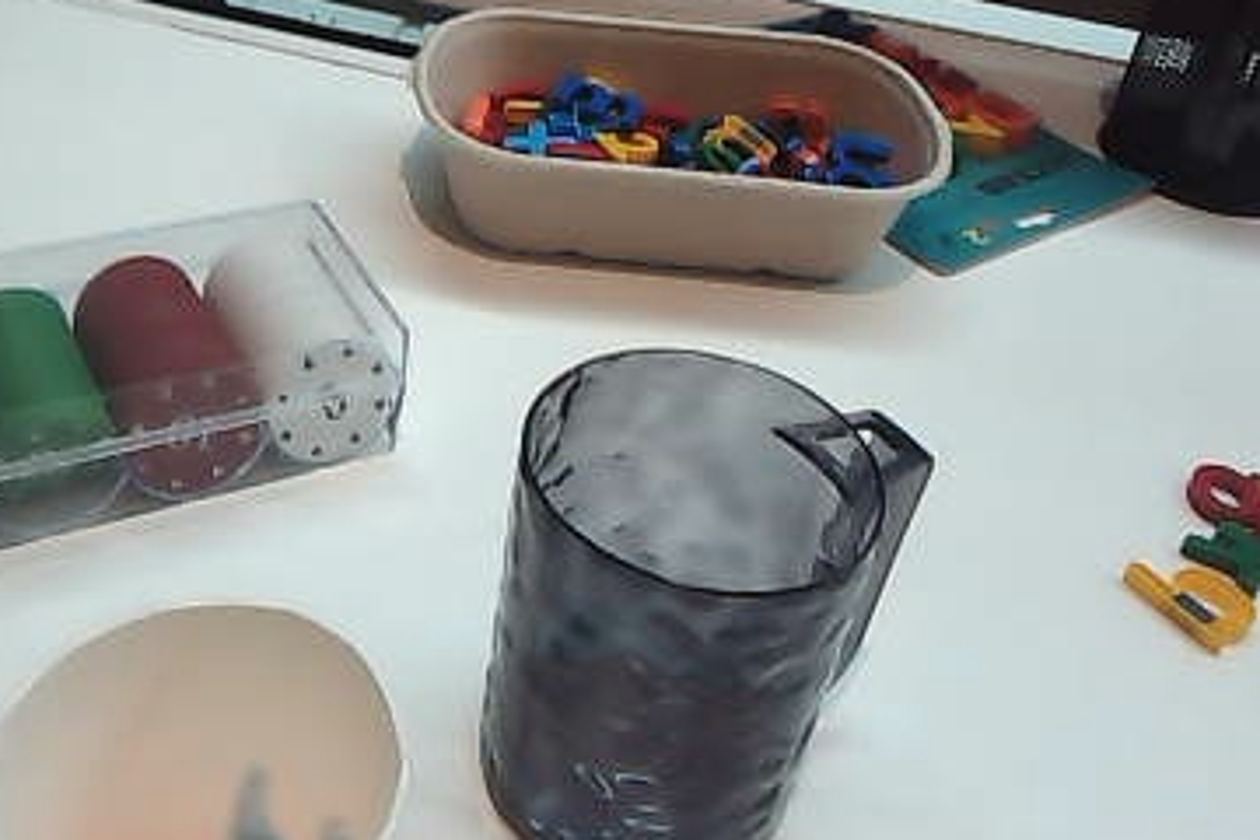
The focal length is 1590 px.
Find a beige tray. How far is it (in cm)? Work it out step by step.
Location: (537, 204)
Edge pixels: (424, 120), (947, 169)
Size in pixels = sqrt((947 - 424)^2 + (169 - 120)^2) = 525 px
True size: about 18.0 cm
Distance = focal length * true size / size in pixels = 1590 * 18.0 / 525 = 54.5 cm
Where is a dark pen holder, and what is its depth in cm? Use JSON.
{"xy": [1251, 47], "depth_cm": 60.6}
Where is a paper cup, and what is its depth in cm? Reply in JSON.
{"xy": [117, 761], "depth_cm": 30.7}
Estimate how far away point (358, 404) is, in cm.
45.6
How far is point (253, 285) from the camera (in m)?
0.466
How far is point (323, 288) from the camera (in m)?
0.463
